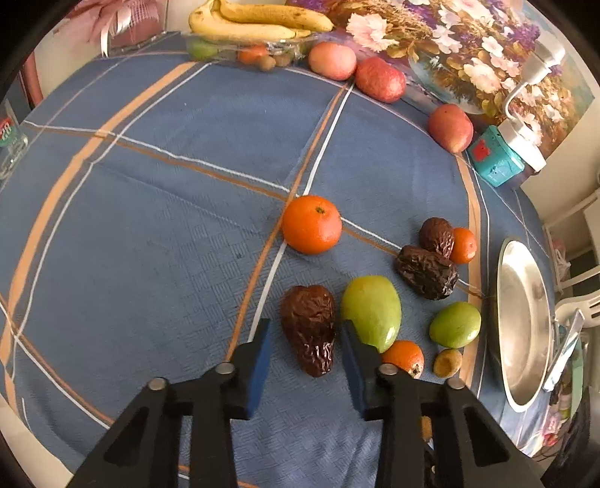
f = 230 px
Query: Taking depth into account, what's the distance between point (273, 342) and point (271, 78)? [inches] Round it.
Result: 12
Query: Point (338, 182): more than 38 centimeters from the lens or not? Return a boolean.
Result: False
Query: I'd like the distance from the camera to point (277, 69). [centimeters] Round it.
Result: 23
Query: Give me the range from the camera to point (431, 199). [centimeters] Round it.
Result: 21
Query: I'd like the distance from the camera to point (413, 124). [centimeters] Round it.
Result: 26
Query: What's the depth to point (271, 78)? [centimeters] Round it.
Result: 22
